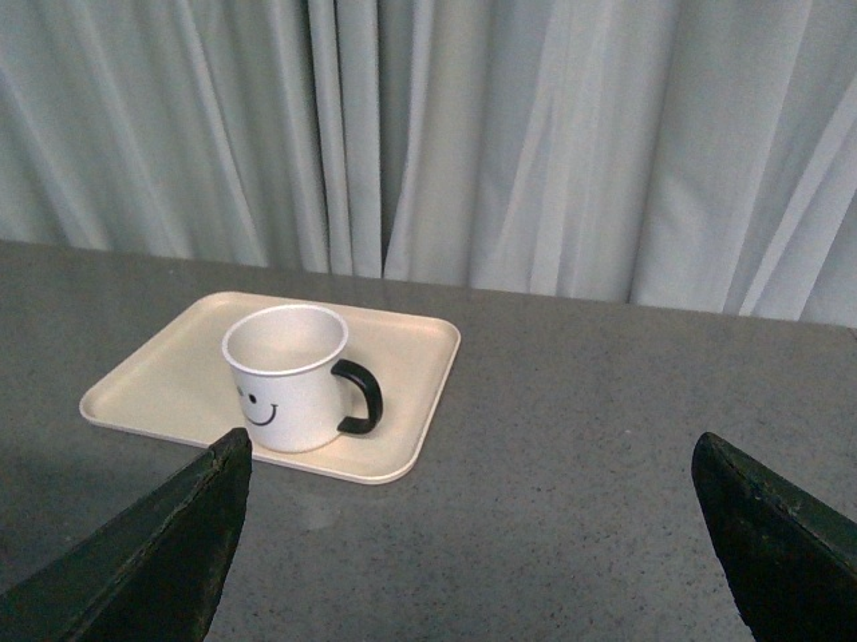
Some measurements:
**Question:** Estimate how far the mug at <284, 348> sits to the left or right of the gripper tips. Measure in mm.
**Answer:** left 136

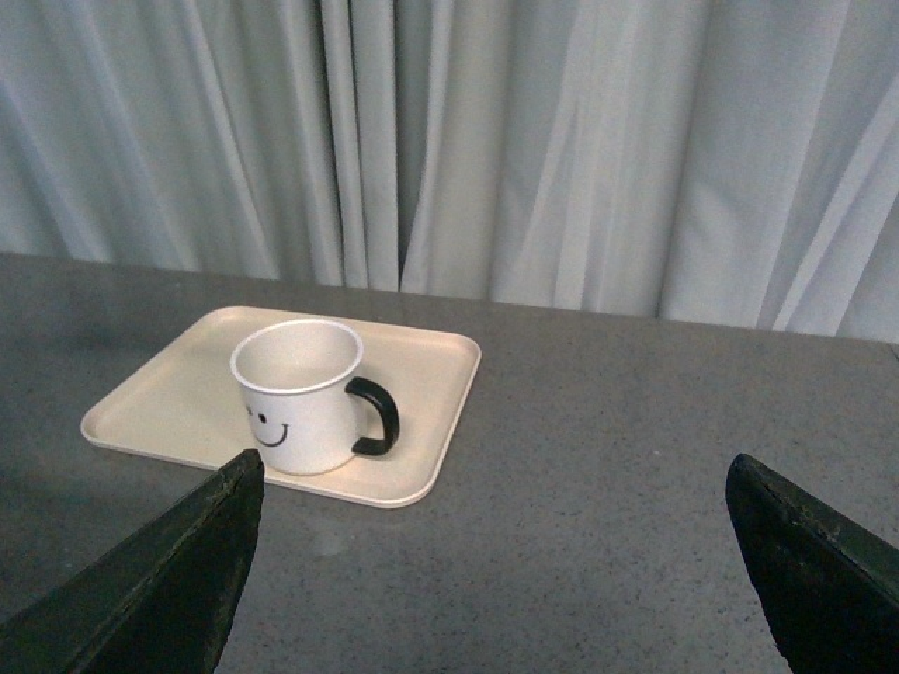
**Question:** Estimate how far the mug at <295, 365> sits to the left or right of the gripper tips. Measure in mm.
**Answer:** left 138

